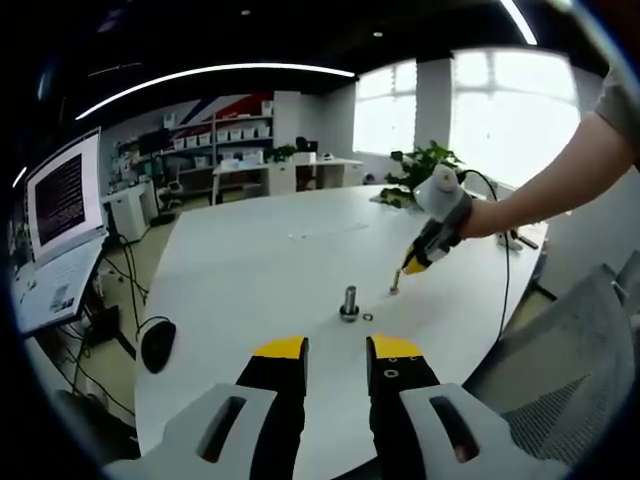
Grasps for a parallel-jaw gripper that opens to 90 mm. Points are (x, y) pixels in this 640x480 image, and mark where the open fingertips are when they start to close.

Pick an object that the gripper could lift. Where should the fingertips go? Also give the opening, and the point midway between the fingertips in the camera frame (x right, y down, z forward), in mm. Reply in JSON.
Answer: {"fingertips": [[339, 303], [360, 303]], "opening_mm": 36, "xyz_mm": [29, 100, 357]}

